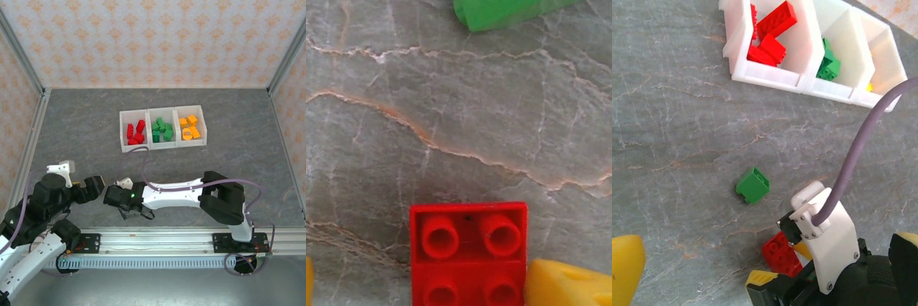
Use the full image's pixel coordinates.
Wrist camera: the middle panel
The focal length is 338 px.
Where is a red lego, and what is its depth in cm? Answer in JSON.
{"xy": [469, 280], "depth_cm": 9.2}
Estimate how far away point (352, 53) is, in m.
0.101
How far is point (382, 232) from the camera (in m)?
0.109
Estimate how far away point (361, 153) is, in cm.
10.5
